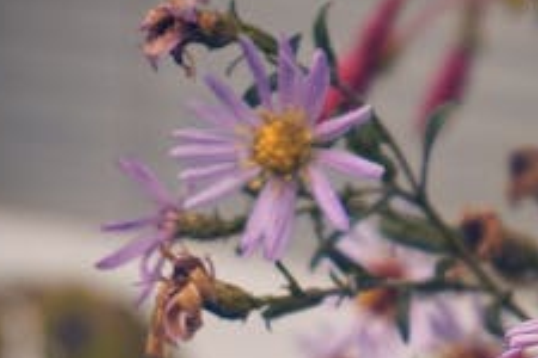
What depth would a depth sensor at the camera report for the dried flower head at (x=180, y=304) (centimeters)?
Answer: 33.5
